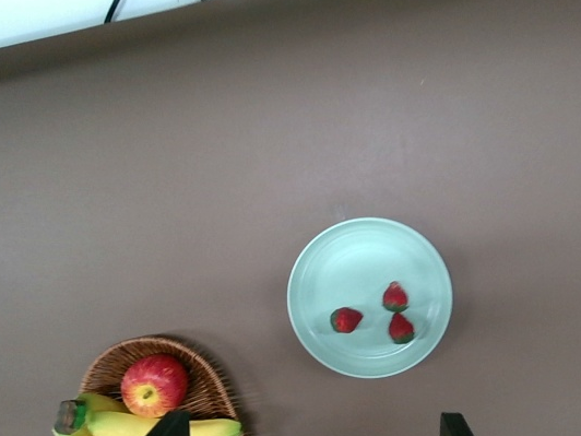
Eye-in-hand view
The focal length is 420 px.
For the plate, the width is 7.8 inches.
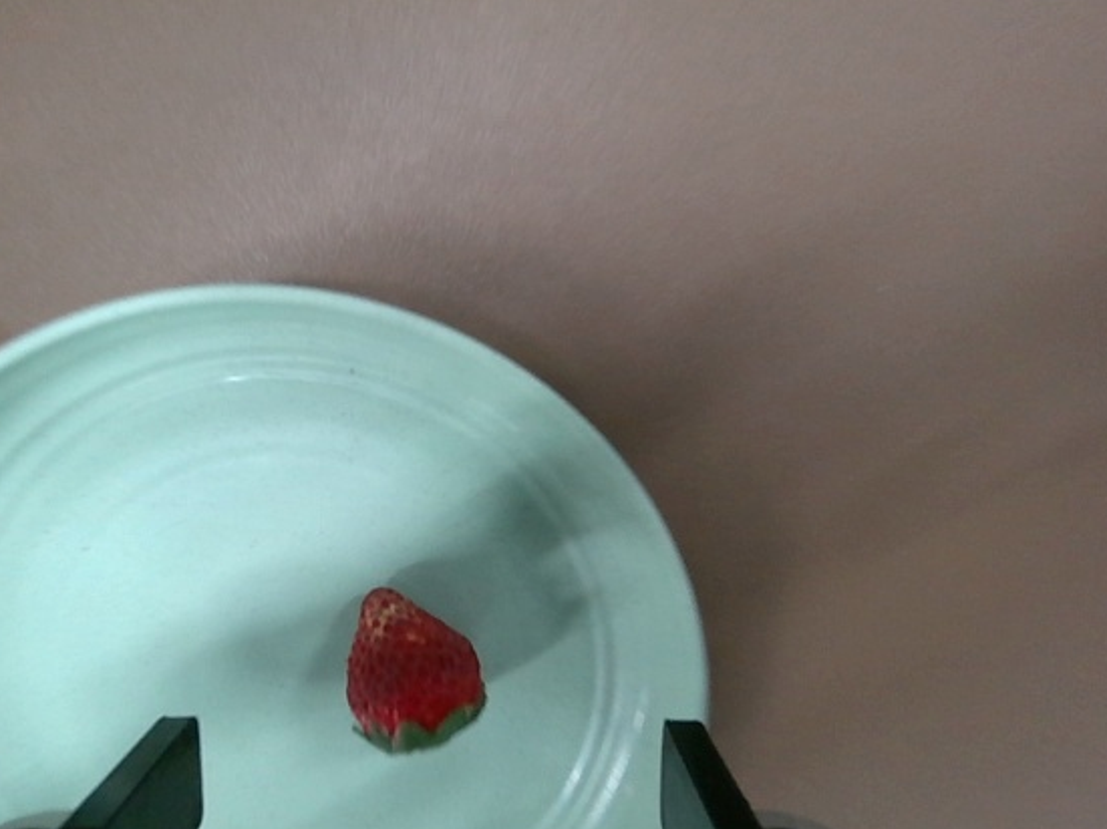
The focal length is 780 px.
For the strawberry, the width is 1.2 inches.
